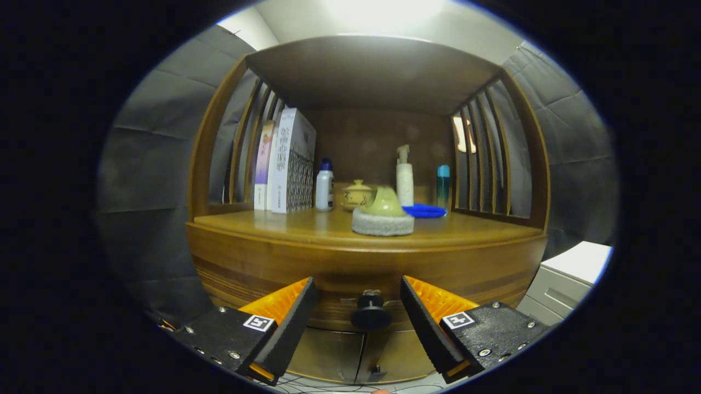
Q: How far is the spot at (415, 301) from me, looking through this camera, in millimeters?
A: Its depth is about 102 millimeters.
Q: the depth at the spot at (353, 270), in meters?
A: Its depth is about 0.165 meters.
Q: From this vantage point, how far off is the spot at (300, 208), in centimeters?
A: The spot at (300, 208) sits about 39.5 centimeters away.
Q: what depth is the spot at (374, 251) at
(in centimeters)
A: Roughly 16.5 centimeters from the viewpoint.
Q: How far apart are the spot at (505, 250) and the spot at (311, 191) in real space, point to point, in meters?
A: I'd say 0.450 meters.
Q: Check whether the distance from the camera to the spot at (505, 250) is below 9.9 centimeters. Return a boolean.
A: false
